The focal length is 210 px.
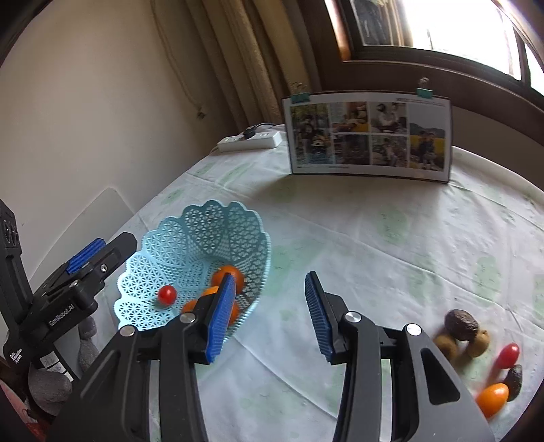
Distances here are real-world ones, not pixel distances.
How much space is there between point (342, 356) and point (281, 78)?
0.824 metres

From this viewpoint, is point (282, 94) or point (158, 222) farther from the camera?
point (282, 94)

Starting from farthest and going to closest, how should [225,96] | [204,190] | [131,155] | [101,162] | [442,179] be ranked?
[225,96] → [131,155] → [101,162] → [204,190] → [442,179]

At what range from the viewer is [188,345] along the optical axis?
6.4 cm

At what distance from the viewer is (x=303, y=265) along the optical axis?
239 mm

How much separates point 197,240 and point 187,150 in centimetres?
64.5

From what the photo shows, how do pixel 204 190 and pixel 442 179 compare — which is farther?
pixel 204 190

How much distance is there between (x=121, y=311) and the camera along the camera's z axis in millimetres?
195

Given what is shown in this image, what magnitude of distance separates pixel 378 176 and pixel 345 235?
0.142m

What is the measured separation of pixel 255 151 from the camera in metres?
0.504

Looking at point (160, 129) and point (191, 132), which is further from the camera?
point (191, 132)

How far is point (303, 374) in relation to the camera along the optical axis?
153 millimetres

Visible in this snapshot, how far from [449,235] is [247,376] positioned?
0.287m

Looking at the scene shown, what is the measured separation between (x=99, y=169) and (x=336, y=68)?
93.9 cm

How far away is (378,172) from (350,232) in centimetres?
13.7

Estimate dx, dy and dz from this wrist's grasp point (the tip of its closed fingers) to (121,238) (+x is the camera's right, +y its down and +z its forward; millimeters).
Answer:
(-114, -26, 1)

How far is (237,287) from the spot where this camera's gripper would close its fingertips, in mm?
97

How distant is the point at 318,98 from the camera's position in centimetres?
29.2

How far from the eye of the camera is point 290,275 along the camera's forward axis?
0.768 ft

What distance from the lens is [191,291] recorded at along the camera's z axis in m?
0.251

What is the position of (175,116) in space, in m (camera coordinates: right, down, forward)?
(-0.379, -0.435, 0.701)

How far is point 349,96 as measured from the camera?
0.880ft

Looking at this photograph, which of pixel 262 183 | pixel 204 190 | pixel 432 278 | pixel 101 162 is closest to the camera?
pixel 432 278

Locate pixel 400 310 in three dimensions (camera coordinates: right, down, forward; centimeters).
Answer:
(12.8, 8.4, 16.5)

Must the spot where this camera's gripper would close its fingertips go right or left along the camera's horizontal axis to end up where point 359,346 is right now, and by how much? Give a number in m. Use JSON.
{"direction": "right", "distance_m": 0.029}

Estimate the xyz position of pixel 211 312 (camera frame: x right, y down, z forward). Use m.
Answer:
(-0.025, 0.038, 0.083)

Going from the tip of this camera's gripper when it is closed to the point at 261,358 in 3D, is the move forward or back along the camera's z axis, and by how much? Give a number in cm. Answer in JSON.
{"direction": "forward", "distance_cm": 4.5}
